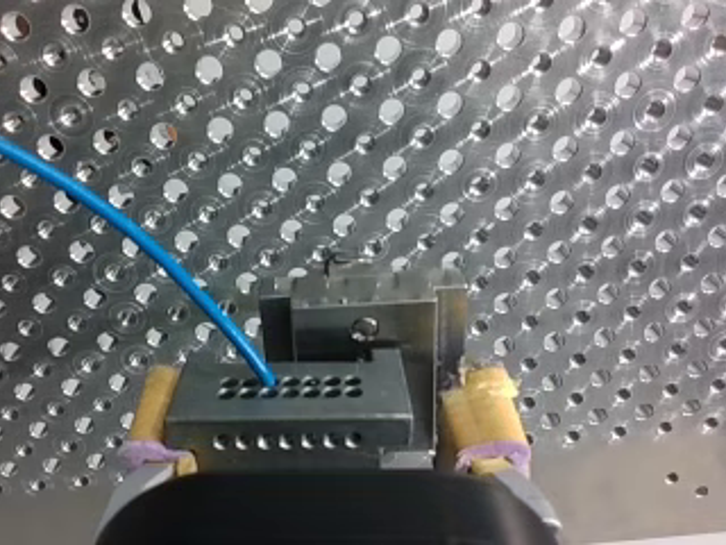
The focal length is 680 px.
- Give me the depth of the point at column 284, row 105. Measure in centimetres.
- Estimated at 23.2cm.
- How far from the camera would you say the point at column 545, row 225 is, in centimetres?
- Around 25.8cm.
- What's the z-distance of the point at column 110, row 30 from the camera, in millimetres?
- Depth: 219mm.
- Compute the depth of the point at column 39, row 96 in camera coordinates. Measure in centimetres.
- Roughly 22.6cm.
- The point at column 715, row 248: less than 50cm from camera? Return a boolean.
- true
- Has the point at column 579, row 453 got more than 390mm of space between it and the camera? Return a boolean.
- false
